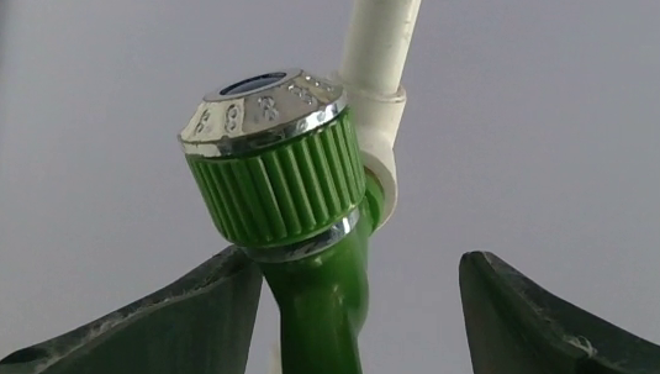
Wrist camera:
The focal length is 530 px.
<question>Tell me how far into the scene the spot at pixel (61, 9) sits, measured from the camera. Roughly is fine.</question>
<answer>Around 604 mm.</answer>
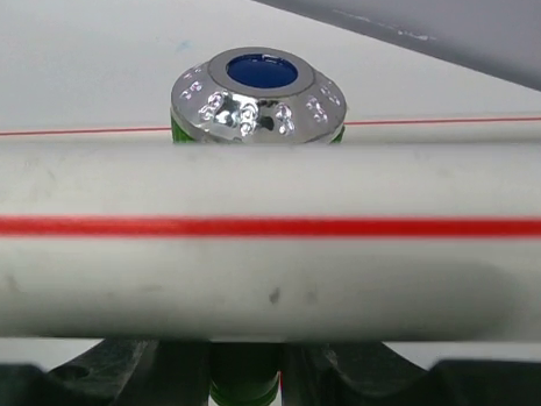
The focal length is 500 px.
<question>Tell me how far into the scene the spot at pixel (377, 121) sits, measured from the camera. Roughly is fine.</question>
<answer>Around 485 mm.</answer>
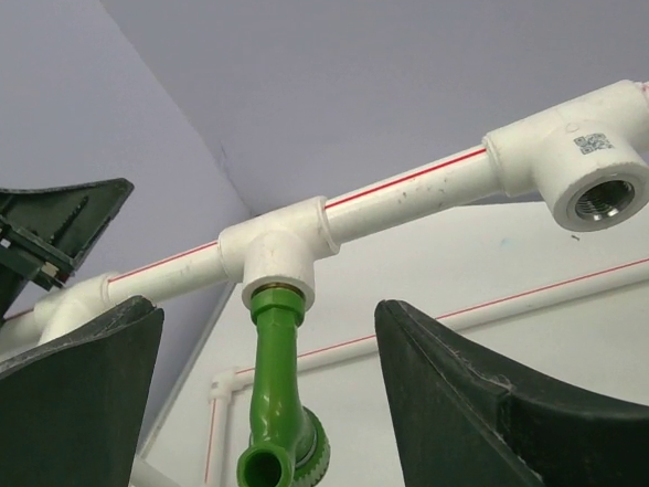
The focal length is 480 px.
<question>Tell me how far into the scene the spot at pixel (603, 213) sits, measured from the camera. Roughly is fine.</question>
<answer>Around 209 mm.</answer>
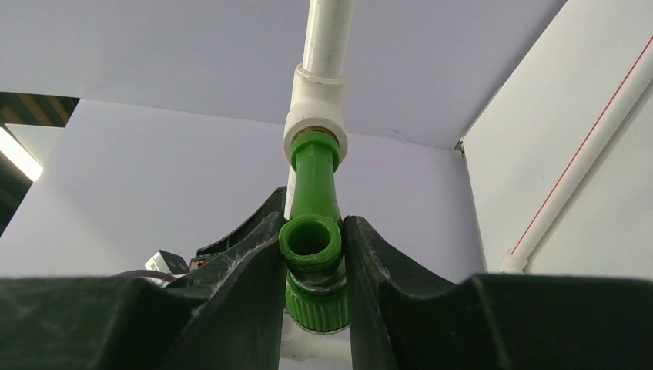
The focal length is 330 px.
<question>Tell me how far into the scene the spot at pixel (187, 224) sits, measured from the camera. Roughly is fine.</question>
<answer>Around 665 mm.</answer>
